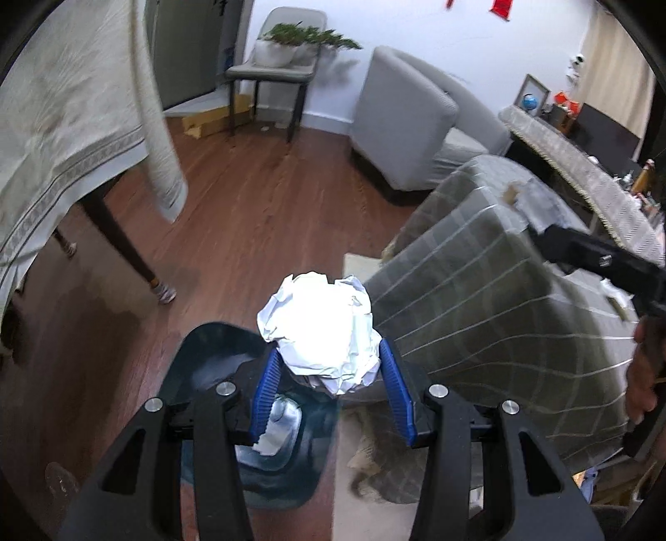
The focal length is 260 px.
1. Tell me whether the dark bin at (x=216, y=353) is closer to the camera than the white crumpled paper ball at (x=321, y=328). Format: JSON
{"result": false}
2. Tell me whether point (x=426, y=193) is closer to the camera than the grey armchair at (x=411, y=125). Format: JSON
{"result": false}
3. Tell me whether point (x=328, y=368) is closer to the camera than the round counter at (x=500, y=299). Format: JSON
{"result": true}
